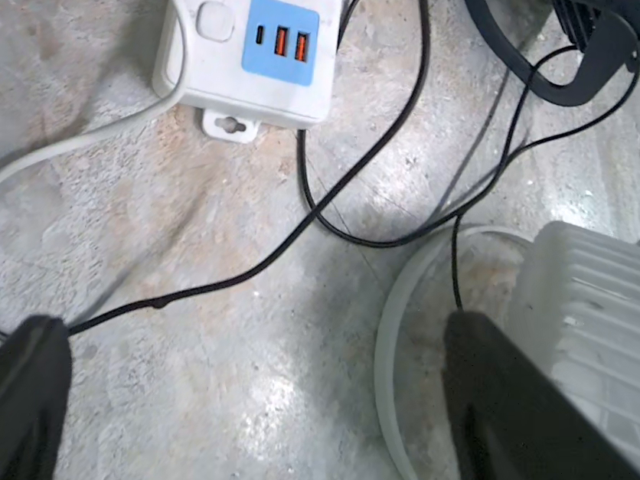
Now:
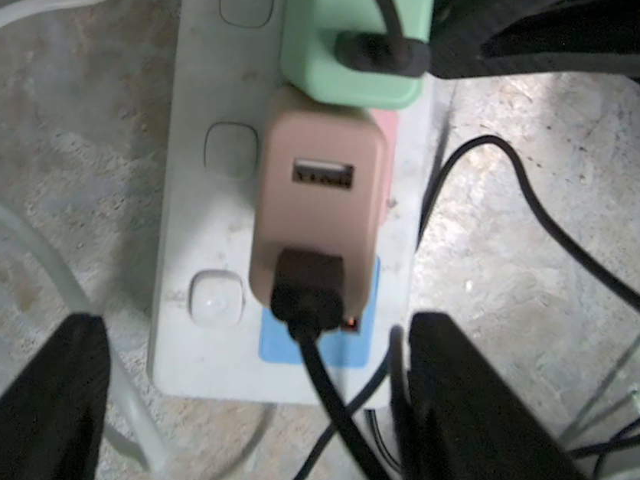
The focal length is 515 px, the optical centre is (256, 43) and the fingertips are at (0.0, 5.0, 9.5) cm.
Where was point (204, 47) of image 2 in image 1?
out of view
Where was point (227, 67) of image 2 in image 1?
out of view
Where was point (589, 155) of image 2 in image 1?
[433, 19]
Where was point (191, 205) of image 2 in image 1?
out of view
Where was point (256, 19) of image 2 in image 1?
out of view
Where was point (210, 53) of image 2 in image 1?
out of view
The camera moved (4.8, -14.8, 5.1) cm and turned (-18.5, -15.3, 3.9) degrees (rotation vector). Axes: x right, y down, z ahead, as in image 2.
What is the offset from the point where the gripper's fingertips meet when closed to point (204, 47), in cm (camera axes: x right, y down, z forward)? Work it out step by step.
Same point in image 1: out of view, so can't triangulate
Depth ≈ 14.5 cm
Right of the camera = (x − centre x) × depth ÷ focal length = (204 − 256) × 14.5 ÷ 515 = -1.5 cm
Down from the camera = (y − centre y) × depth ÷ focal length = (47 − 43) × 14.5 ÷ 515 = 0.1 cm
From the fingertips = (right, down, depth) − fingertips = (-1.5, 0.1, 14.5) − (0.0, 5.0, 9.5) = (-1.5, -4.9, 5.0) cm
Between the fingers? no
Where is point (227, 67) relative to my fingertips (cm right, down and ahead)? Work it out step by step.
Same point in image 1: out of view, so can't triangulate
Depth ≈ 14.6 cm
Right of the camera = (x − centre x) × depth ÷ focal length = (227 − 256) × 14.6 ÷ 515 = -0.8 cm
Down from the camera = (y − centre y) × depth ÷ focal length = (67 − 43) × 14.6 ÷ 515 = 0.7 cm
From the fingertips = (right, down, depth) − fingertips = (-0.8, 0.7, 14.6) − (0.0, 5.0, 9.5) = (-0.8, -4.3, 5.1) cm
Between the fingers? no
